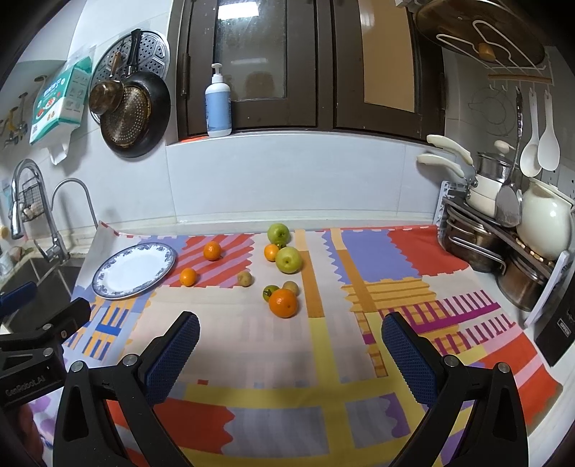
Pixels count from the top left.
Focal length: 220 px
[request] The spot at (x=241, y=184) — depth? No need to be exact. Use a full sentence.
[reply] The spot at (x=241, y=184) appears at a camera distance of 50 cm.
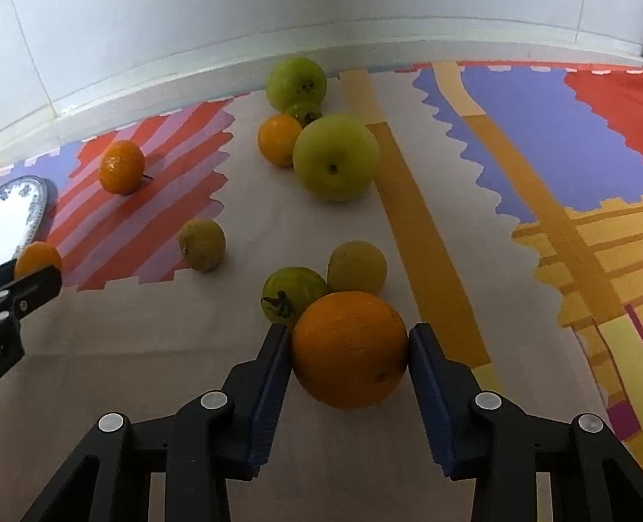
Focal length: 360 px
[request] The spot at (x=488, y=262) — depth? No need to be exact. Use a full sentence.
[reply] The spot at (x=488, y=262) appears at a camera distance of 17 cm.
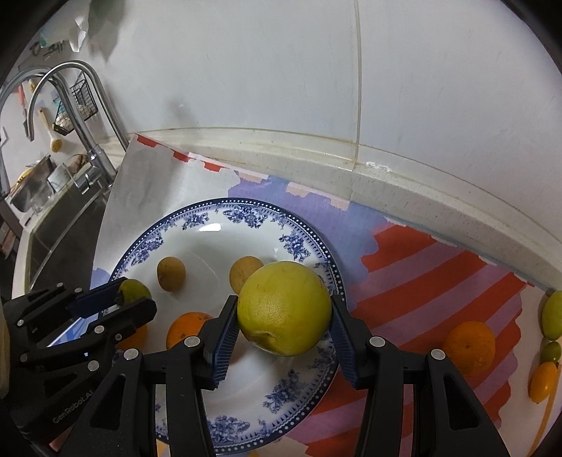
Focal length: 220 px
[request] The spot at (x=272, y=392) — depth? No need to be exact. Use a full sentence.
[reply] The spot at (x=272, y=392) appears at a camera distance of 11 cm.
